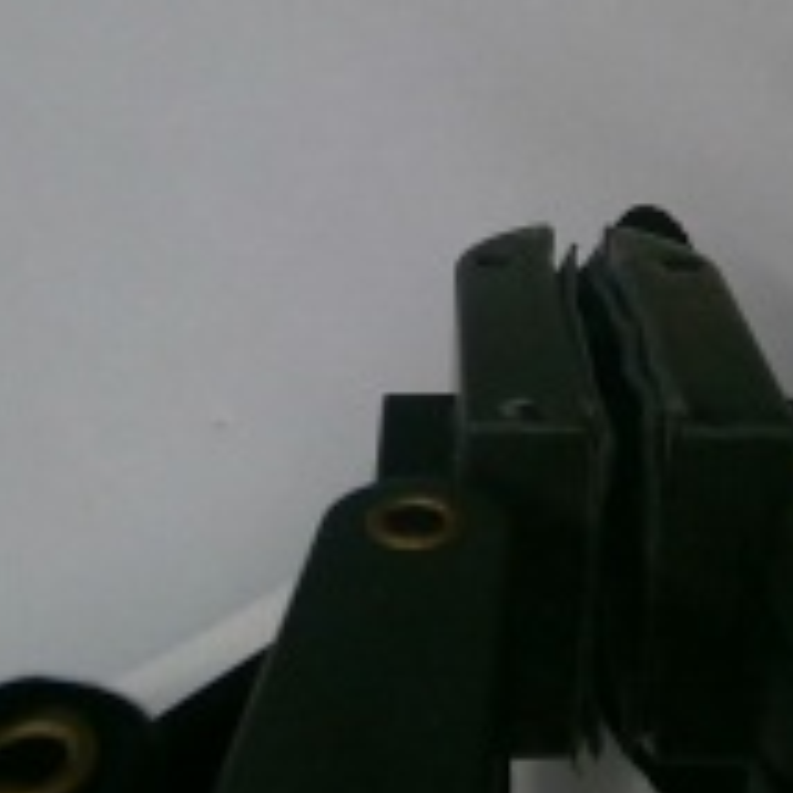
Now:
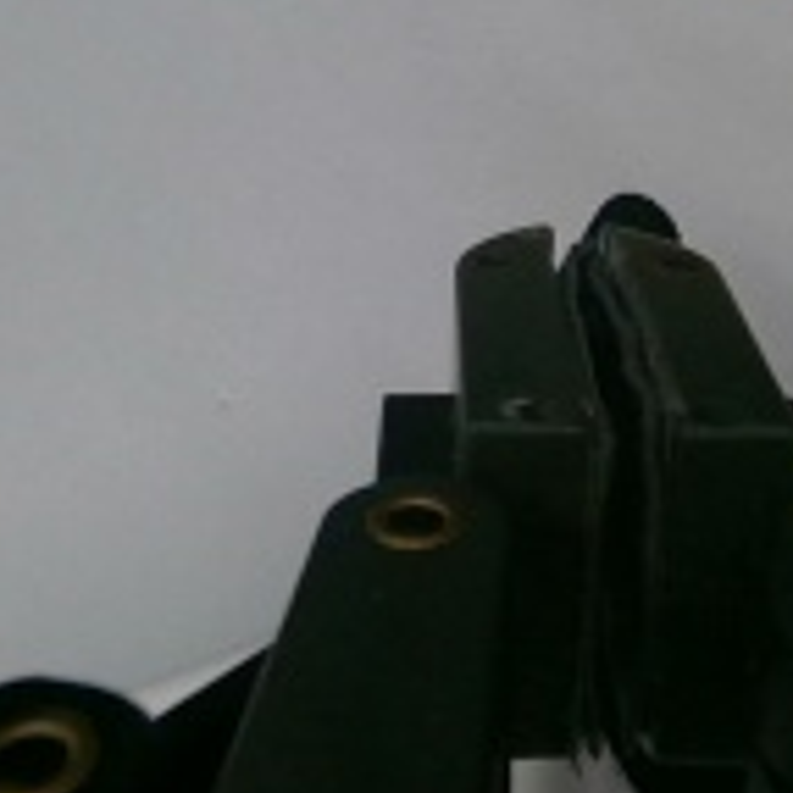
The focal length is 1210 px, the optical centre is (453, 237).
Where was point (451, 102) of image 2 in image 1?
[486, 56]
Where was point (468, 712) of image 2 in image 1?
on the gripper
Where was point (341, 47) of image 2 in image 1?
out of view
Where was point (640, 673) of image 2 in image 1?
on the gripper
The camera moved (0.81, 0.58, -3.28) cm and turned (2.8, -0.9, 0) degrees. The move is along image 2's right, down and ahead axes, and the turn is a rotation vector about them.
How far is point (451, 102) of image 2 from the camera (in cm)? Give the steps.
Match in image 1: (486, 56)
Lens distortion: small
With the camera's turn undone = (486, 56) rotated by (-2.8, 0.9, 0) degrees = (505, 116)
Shift in x = 505 - 451 = 54 px
Pixels from centre = 505 - 453 = 52 px
Depth = (focal length * move right - pixels from centre * move ahead) / shift = (1210 * 0.81 - 52 * (-3.28)) / 54 = (980.1 - (-170.56)) / 54 = 1150.66 / 54 = 21.3 cm
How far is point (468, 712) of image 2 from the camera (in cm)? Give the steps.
Match in image 1: it moves with the camera, so can't triangulate
Depth ≈ 5.6 cm
